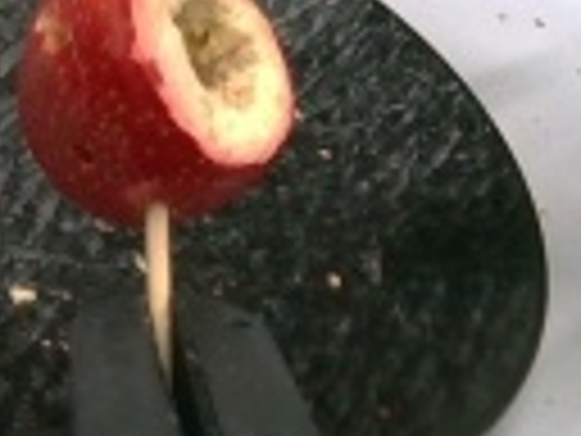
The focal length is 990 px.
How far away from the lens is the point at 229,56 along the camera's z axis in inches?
3.68

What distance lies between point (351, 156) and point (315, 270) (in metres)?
0.042

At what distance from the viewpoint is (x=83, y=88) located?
87 mm

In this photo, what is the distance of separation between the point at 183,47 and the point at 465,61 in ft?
0.813

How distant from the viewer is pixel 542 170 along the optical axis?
0.295 metres

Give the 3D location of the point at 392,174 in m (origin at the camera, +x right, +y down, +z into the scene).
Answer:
(0.022, -0.009, 0.237)

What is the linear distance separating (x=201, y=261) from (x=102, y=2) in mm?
114

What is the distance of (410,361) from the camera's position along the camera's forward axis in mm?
189

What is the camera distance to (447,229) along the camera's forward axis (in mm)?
224

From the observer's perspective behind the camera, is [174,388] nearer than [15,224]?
Yes

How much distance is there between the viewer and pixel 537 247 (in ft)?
0.731

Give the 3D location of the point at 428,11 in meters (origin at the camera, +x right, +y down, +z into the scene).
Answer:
(0.041, -0.065, 0.343)

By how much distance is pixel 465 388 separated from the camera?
0.604 ft

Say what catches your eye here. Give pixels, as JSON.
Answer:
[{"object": "stick", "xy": [152, 261]}]

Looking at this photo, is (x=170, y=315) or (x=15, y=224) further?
(x=15, y=224)

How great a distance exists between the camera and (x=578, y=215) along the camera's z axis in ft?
0.934

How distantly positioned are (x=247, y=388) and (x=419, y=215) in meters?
0.146
